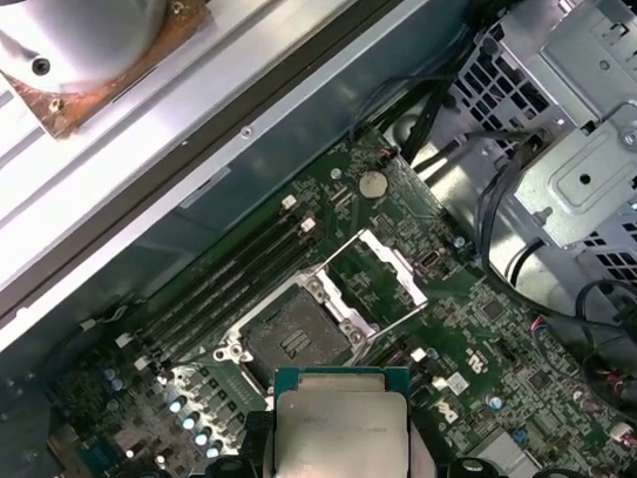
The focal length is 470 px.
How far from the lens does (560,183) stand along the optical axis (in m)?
0.254

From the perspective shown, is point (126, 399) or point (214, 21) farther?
point (214, 21)

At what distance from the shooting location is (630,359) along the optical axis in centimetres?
32.1

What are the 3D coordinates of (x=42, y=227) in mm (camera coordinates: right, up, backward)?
(-213, 9, -356)

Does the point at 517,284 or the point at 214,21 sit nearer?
the point at 517,284

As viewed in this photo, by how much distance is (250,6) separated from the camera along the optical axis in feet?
1.208

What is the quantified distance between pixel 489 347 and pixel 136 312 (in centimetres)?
25.1

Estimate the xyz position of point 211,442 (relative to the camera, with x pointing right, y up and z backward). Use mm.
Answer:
(-74, -141, -320)

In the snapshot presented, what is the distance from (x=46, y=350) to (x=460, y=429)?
27.1cm

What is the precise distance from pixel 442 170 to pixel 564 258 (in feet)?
0.366

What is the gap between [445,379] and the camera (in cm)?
32.5

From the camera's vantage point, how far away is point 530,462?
312mm

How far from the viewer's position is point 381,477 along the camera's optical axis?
5.77 inches

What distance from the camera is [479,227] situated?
290 millimetres

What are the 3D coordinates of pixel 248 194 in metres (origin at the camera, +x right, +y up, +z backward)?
(-0.044, 0.028, -0.293)

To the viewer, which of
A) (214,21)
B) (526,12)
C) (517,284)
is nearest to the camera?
(526,12)

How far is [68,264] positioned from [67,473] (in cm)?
18.6

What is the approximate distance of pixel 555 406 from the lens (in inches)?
12.73

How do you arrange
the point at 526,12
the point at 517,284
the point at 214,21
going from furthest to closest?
the point at 214,21, the point at 517,284, the point at 526,12

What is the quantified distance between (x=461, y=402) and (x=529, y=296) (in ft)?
0.304

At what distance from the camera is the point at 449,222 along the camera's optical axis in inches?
13.06

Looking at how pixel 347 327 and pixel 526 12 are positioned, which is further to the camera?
pixel 347 327

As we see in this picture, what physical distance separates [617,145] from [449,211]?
118 mm
